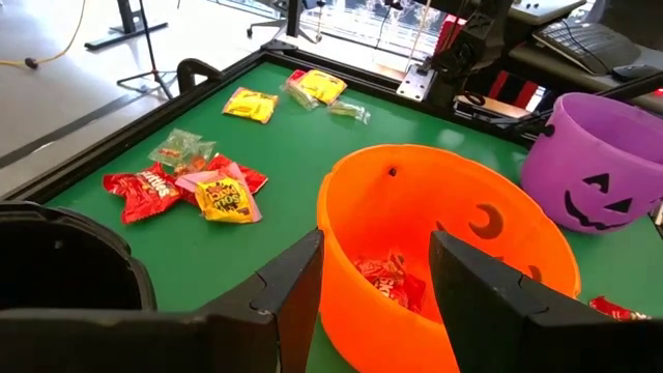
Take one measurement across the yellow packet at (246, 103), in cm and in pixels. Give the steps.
Real size ≈ 7.5 cm
Edges: (230, 99), (273, 110)
Size in pixels = √((273 − 230)² + (110 − 99)²) = 44 px
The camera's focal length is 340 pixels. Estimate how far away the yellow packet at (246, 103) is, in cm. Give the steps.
Depth = focal length × real size / size in pixels = 340 × 7.5 / 44 = 58.0 cm
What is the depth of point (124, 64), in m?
2.277
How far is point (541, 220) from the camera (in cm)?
25.3
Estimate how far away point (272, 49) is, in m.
0.700
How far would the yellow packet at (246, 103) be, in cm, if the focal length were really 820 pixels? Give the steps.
Depth = focal length × real size / size in pixels = 820 × 7.5 / 44 = 139.8 cm
